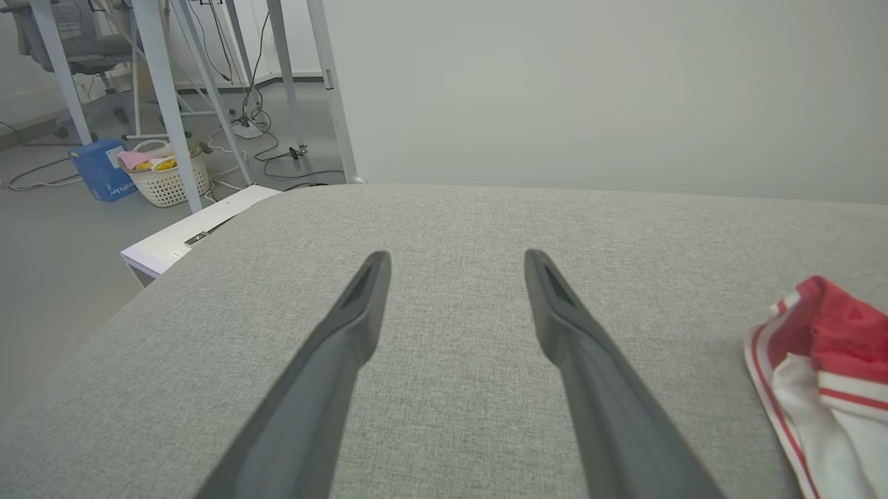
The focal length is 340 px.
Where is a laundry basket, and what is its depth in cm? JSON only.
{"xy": [158, 184], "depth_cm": 116.9}
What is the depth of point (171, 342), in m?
0.241
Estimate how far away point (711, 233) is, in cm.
30.6
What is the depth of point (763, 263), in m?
0.268
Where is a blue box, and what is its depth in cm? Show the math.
Pixel: (94, 158)
Edges: (94, 142), (115, 200)
Size in the image = sqrt((115 - 94)**2 + (200 - 142)**2) = 62 px
True size ~ 22.3 cm
Distance from the camera = focal length * true size / size in the image = 340 * 22.3 / 62 = 122.3 cm
